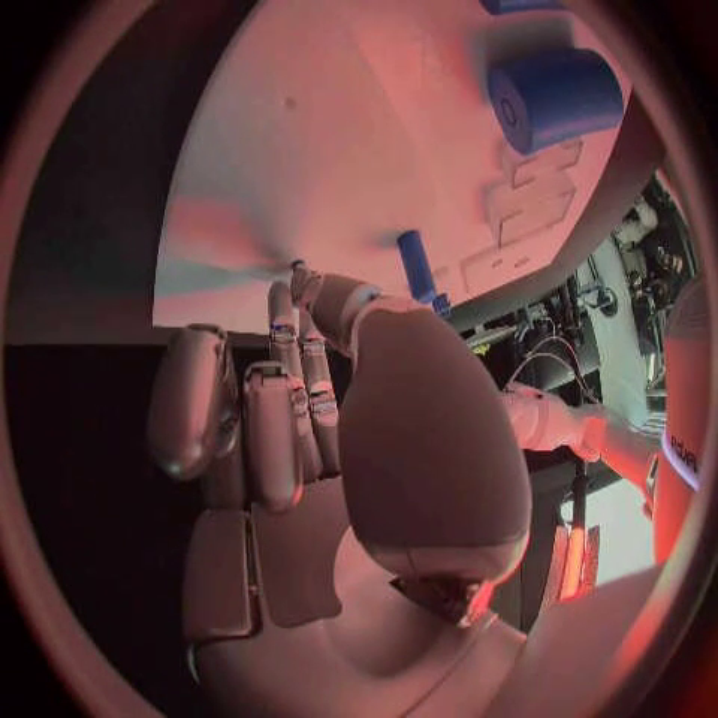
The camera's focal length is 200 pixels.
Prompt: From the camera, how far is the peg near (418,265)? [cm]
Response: 11.5 cm

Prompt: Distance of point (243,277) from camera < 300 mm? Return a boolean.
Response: true

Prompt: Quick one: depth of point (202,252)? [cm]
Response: 9.5 cm

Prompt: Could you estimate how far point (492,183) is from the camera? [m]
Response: 0.097 m

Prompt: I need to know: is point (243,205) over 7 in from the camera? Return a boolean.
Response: false

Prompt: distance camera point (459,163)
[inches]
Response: 3.4 in

